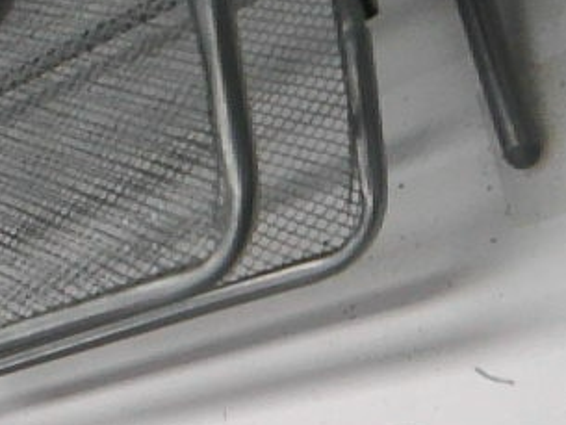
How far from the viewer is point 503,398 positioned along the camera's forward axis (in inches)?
9.84

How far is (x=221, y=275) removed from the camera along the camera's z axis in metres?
0.18

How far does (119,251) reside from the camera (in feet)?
1.06

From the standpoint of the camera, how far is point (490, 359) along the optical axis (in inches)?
10.01

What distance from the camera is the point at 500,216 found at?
10.34 inches

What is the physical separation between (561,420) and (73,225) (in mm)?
186

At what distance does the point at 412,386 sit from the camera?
264 millimetres

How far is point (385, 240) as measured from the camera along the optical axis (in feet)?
0.92

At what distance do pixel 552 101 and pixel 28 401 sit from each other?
219mm

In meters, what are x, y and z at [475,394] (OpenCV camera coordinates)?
(0.053, 0.050, 0.254)

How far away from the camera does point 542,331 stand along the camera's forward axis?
249 mm

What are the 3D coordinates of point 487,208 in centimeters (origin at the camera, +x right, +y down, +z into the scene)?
(5.8, -0.1, 26.5)

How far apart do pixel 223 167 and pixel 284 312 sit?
0.14 m

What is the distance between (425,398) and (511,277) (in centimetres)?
4.1

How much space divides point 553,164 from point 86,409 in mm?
183

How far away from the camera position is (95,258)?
0.33 m

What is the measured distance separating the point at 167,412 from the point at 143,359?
22 mm

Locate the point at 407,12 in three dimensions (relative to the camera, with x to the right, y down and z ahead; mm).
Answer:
(38, -62, 295)
